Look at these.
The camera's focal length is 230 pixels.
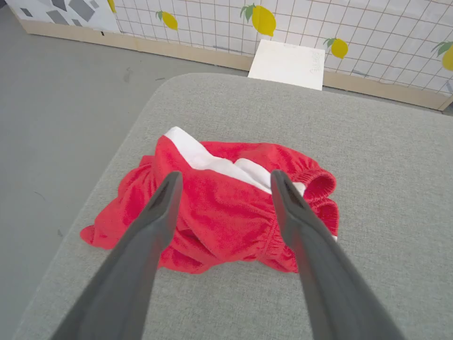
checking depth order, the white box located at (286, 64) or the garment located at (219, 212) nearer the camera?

The garment.

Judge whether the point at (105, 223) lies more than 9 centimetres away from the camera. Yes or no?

Yes.

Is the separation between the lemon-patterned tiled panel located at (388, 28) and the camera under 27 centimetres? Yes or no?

No.

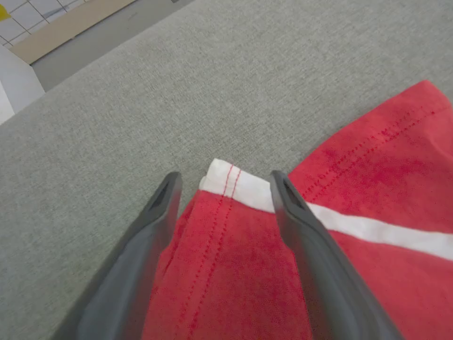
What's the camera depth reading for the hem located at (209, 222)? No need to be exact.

12 centimetres.

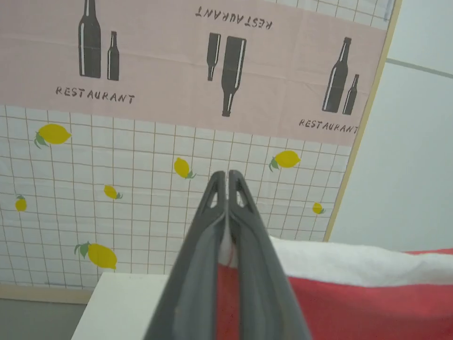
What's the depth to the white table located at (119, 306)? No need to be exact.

60 centimetres.

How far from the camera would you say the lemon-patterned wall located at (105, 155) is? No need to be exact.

56 centimetres.

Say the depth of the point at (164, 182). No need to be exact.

61 centimetres.

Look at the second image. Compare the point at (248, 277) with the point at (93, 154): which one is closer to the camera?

The point at (248, 277).

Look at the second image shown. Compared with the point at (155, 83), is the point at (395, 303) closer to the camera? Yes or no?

Yes.

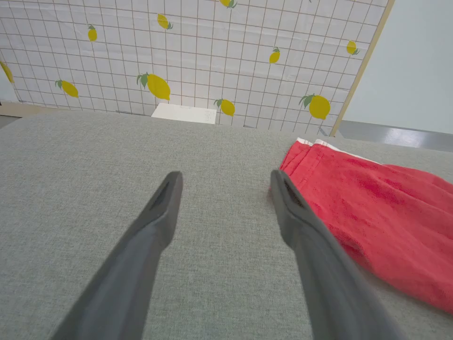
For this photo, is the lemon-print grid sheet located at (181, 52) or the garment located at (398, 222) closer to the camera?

The garment.

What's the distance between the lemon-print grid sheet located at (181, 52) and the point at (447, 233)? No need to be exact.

77 centimetres.

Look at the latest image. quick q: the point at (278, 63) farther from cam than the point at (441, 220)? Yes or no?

Yes.

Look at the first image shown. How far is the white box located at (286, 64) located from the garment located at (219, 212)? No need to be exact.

66 centimetres.

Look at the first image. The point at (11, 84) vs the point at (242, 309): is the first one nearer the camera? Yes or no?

No.

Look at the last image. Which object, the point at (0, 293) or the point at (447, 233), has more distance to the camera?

The point at (447, 233).

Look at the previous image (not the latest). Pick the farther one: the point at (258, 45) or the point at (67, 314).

The point at (67, 314).

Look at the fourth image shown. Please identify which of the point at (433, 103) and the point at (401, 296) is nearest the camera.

The point at (401, 296).

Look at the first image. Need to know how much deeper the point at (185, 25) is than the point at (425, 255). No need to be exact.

58 centimetres.

